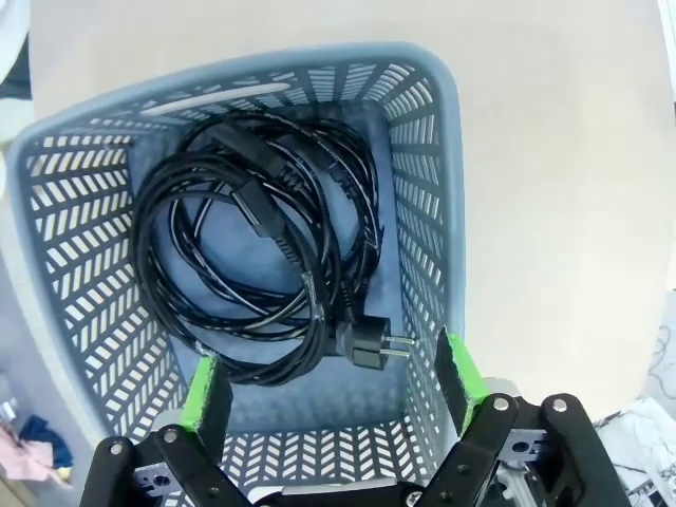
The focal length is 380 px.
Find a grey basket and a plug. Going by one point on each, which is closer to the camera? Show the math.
Grey basket: at (69, 164), depth ≈ 19.1 cm
Plug: at (364, 338), depth ≈ 24.2 cm
Comparison: 19.1 < 24.2
Answer: grey basket
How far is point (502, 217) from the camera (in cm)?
28.8
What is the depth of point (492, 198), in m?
0.282
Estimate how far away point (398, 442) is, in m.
0.316
